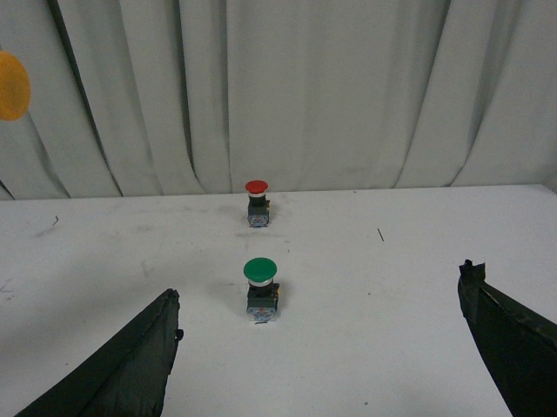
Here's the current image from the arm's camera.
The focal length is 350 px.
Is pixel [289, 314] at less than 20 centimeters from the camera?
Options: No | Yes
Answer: No
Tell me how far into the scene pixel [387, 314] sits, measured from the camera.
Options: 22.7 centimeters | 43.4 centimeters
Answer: 43.4 centimeters
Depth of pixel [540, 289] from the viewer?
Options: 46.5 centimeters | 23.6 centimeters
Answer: 46.5 centimeters
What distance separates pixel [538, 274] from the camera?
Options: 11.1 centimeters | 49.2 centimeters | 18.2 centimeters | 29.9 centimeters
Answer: 49.2 centimeters
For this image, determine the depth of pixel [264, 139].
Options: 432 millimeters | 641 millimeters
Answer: 641 millimeters
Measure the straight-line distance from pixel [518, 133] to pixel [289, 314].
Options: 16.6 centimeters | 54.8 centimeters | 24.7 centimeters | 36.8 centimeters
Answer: 54.8 centimeters
